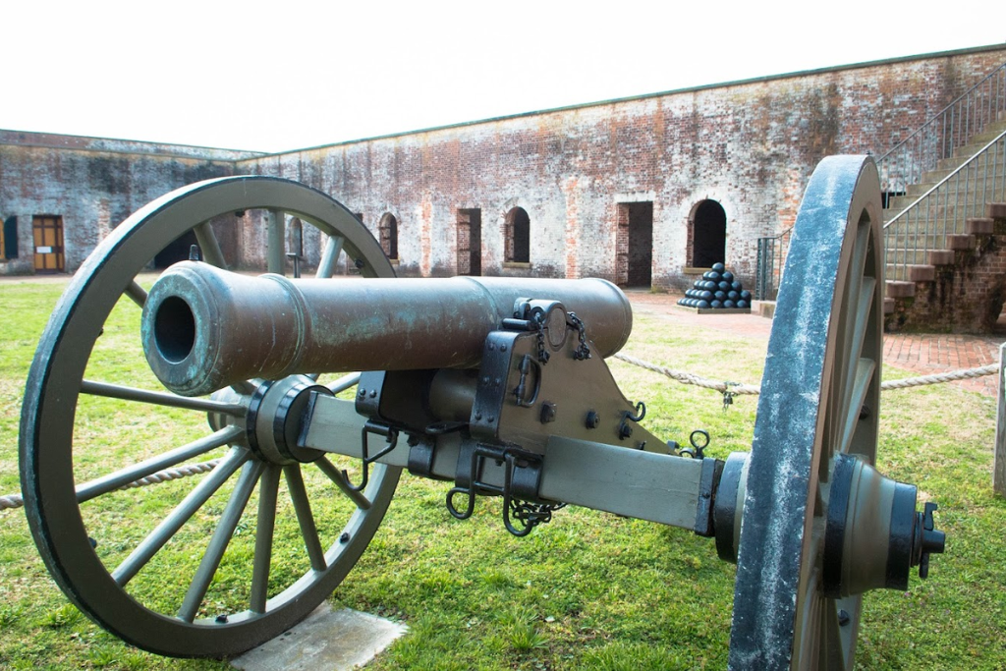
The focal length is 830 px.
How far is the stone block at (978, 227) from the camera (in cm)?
1058.6
